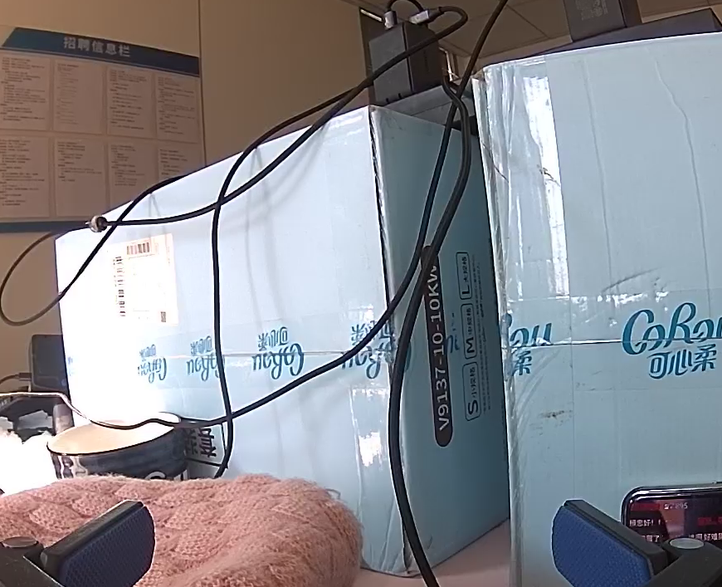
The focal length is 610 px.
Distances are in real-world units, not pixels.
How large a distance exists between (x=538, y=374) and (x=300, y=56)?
2.962m

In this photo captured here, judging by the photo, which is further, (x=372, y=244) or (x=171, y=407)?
(x=171, y=407)

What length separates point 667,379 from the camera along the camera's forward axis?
24.6cm

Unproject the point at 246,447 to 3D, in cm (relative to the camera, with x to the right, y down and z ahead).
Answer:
(-8.2, 10.8, 42.7)

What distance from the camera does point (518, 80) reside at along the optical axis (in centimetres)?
27.7

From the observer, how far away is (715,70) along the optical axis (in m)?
0.231

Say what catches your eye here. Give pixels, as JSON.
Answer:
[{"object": "sweater", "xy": [221, 543]}]

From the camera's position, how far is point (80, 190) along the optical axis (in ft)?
6.636

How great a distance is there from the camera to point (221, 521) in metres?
0.242

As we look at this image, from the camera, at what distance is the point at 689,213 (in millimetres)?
240

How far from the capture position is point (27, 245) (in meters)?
1.857

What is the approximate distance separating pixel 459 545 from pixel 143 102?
2.285 meters

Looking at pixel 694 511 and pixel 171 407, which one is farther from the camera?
pixel 171 407

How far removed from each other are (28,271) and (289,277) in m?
1.807

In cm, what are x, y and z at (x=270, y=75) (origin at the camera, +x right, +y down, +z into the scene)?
(-41.7, -103.7, 279.0)

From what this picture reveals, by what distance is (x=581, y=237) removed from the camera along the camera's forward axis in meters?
0.265

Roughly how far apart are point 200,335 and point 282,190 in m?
0.141

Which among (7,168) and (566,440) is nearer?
(566,440)
